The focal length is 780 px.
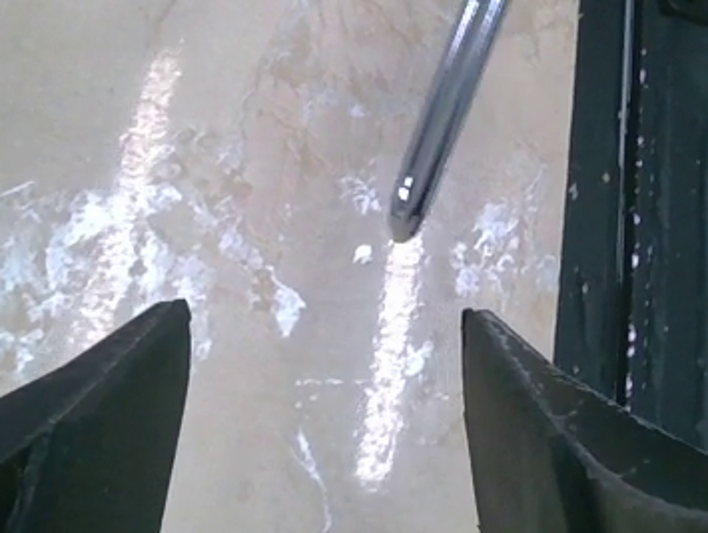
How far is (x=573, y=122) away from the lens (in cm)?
44.0

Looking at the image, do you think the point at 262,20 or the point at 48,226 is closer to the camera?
the point at 48,226

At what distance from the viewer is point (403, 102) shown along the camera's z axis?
0.42 meters

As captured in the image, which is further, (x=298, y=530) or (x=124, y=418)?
(x=298, y=530)

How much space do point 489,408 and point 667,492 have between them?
4.8 centimetres

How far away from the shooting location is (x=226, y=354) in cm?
37.1

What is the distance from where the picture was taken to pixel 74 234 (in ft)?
1.20

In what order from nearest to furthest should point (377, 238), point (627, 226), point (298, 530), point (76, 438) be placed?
point (76, 438) → point (298, 530) → point (377, 238) → point (627, 226)

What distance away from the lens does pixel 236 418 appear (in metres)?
0.37

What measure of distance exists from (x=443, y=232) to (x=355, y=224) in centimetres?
4.7

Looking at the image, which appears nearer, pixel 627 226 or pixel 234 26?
pixel 234 26

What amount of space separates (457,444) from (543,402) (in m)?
0.30

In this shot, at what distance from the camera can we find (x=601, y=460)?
0.08 m

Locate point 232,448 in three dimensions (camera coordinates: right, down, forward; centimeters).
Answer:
(-5.5, 8.2, 36.3)

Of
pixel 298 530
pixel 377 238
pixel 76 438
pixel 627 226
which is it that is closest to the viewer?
pixel 76 438

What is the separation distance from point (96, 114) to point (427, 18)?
18.8cm

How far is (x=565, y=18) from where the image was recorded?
1.481 feet

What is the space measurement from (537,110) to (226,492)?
10.21 inches

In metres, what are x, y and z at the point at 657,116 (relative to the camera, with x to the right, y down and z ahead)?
(0.178, -0.088, 0.447)

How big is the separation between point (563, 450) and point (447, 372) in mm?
312

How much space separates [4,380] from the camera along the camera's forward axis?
1.142 ft

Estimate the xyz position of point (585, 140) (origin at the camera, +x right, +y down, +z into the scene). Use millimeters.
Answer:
(133, -72, 439)

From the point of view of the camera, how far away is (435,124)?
140 mm
